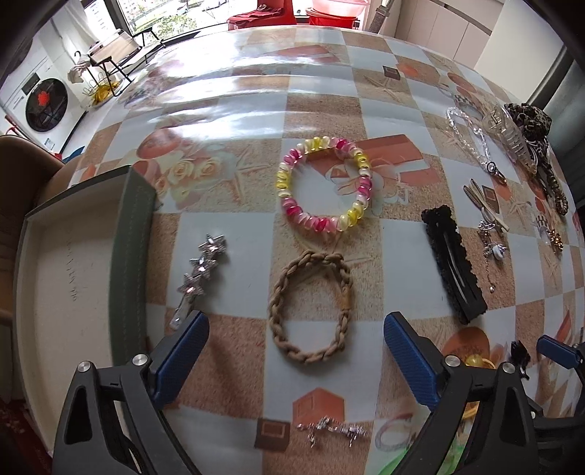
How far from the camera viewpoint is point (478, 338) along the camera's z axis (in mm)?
111

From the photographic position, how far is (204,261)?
4.93 inches

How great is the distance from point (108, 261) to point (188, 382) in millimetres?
105

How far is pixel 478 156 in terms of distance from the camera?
0.154 meters

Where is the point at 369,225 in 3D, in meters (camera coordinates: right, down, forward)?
(0.047, -0.015, 0.135)

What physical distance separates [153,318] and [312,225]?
4.63 inches

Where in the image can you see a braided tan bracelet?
(310, 305)

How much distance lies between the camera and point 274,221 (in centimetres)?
13.7

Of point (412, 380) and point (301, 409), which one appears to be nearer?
point (412, 380)

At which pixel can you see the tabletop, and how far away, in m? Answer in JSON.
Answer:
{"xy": [329, 91], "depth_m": 0.173}

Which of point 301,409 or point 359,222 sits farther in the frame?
point 359,222

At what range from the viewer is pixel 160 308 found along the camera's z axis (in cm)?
12.3

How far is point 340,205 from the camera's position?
0.140m

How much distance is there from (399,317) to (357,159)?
103mm

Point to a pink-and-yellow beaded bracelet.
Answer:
(326, 184)

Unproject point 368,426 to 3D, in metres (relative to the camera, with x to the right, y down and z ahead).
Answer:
(0.044, 0.106, 0.100)

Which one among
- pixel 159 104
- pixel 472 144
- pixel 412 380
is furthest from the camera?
pixel 159 104

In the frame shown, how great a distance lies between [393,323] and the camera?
10.1 cm

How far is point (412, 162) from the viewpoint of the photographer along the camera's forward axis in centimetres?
15.0

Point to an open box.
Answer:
(70, 262)

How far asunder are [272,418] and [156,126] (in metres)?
0.262
